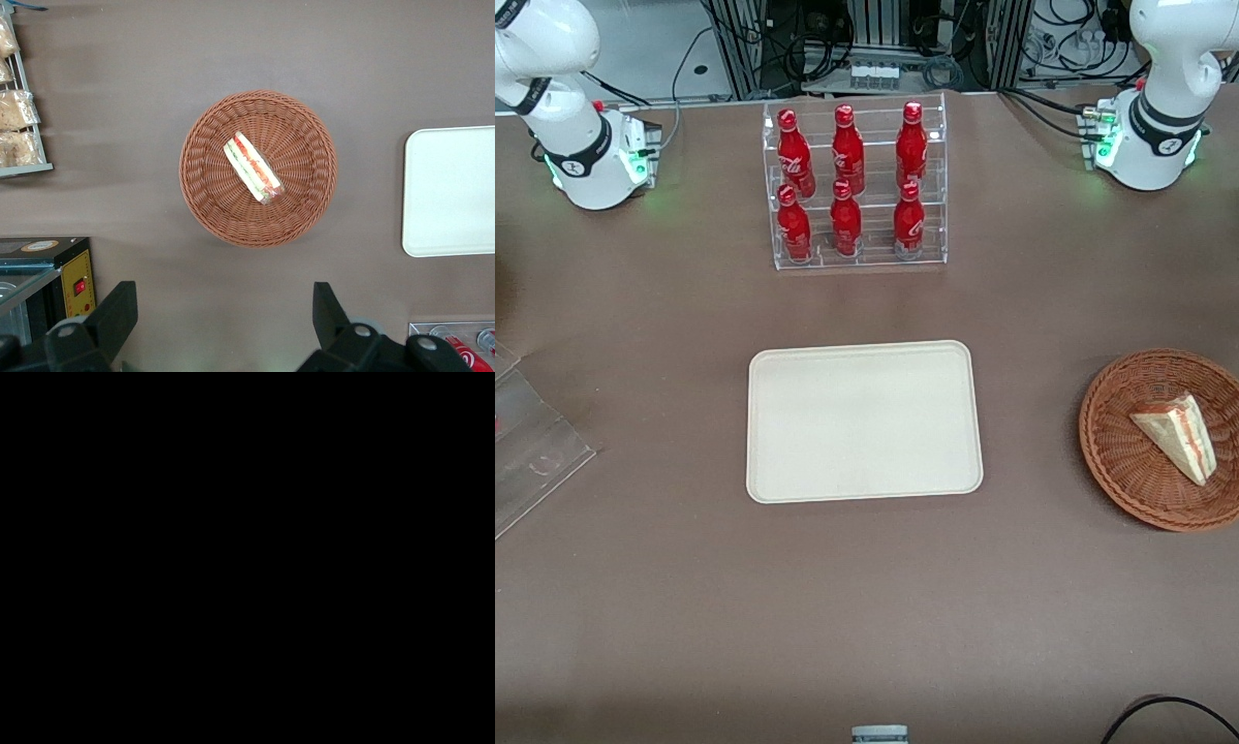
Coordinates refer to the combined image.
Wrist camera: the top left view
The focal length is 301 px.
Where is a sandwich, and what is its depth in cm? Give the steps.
Pixel: (252, 168)
Opposite edges: (240, 176), (264, 158)
Size in pixels = sqrt((264 - 240)**2 + (176 - 158)**2) = 30 px
True size ~ 5.3 cm
Depth = focal length * true size / size in pixels = 301 * 5.3 / 30 = 53.2 cm
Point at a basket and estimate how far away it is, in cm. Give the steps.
Pixel: (209, 209)
Opposite edges: (202, 225), (314, 112)
Size in pixels = sqrt((314 - 202)**2 + (225 - 112)**2) = 159 px
True size ~ 29.5 cm
Depth = focal length * true size / size in pixels = 301 * 29.5 / 159 = 55.8 cm
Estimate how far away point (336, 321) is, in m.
0.113
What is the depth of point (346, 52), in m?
0.573
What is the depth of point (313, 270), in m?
0.646
